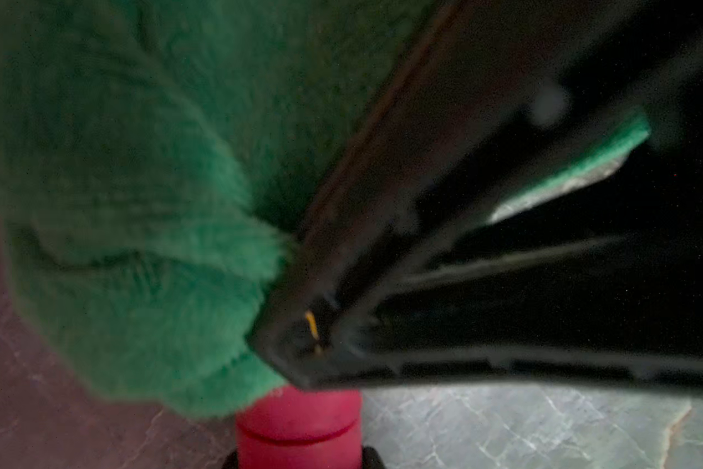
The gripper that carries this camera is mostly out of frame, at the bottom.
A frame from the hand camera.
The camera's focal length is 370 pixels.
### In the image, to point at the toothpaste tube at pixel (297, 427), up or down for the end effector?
up

